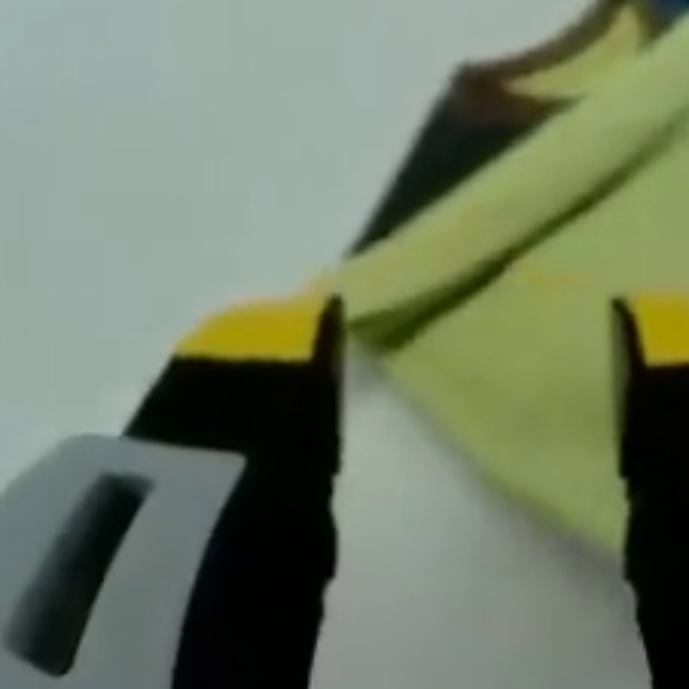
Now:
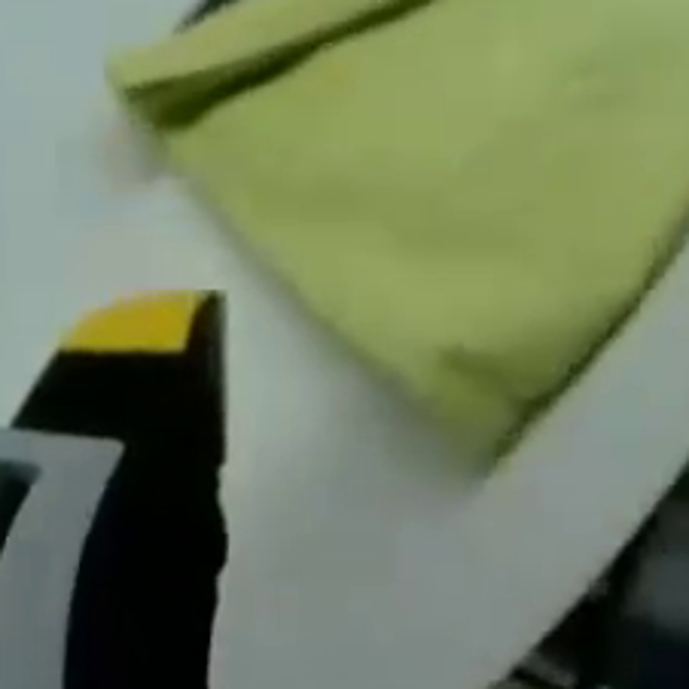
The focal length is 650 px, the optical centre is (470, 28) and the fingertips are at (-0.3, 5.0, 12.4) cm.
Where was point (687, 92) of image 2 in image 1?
out of view
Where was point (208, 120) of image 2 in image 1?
[421, 338]
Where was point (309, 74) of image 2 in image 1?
[513, 282]
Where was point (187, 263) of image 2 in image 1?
[403, 469]
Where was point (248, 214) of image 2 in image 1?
[473, 432]
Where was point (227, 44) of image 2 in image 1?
[432, 261]
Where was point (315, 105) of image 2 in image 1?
[521, 310]
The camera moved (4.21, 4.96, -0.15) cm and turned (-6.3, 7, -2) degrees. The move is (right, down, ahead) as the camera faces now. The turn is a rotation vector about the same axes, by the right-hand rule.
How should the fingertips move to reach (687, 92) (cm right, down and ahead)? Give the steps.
Same point in image 1: out of view, so can't triangulate
Depth ≈ 26.1 cm
Right of the camera ≈ 9.1 cm
Down from the camera ≈ 2.7 cm
From the fingertips = (right, down, depth) − fingertips = (9.1, 2.7, 26.1) − (-0.3, 5.0, 12.4) = (9.4, -2.3, 13.7) cm
Between the fingers? no
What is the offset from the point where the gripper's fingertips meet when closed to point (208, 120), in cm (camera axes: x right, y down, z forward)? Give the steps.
Same point in image 1: (421, 338)
Lens distortion: too large to triangulate
Depth ≈ 20.6 cm
Right of the camera ≈ -8.9 cm
Down from the camera ≈ 3.1 cm
From the fingertips = (right, down, depth) − fingertips = (-8.9, 3.1, 20.6) − (-0.3, 5.0, 12.4) = (-8.6, -1.9, 8.2) cm
Between the fingers? no
